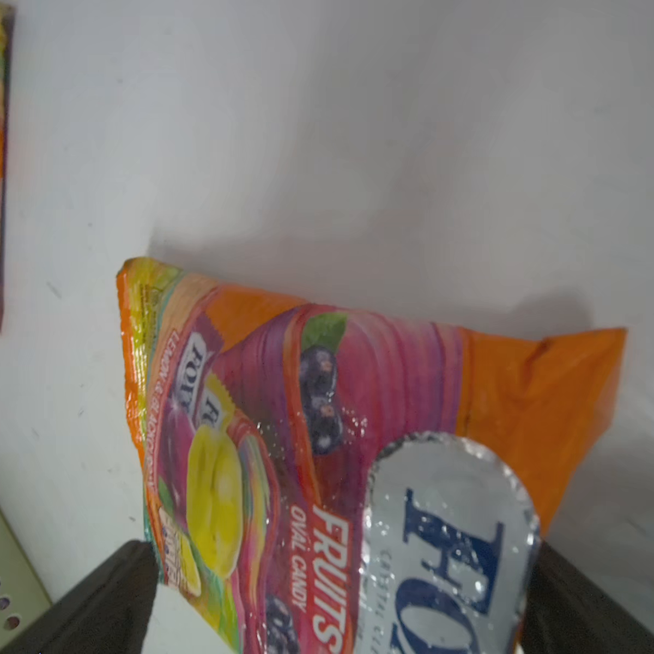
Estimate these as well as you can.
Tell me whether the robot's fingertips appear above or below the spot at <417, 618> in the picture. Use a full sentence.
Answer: The robot's fingertips appear above the spot at <417, 618> in the picture.
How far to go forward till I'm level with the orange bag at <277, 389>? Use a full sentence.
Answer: Along the tool axis, the orange bag at <277, 389> sits beyond the tool tip by 0.4 inches.
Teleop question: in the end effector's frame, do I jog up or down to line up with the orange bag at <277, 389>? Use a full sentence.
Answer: To aim directly at the orange bag at <277, 389>, the end effector must shift, in its own frame, up.
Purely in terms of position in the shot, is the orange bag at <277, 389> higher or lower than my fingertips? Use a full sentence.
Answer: In the shot, the orange bag at <277, 389> appears higher than the fingertips.
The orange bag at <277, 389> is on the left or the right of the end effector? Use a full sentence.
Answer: The lateral correction needed for the orange bag at <277, 389> is to the left.
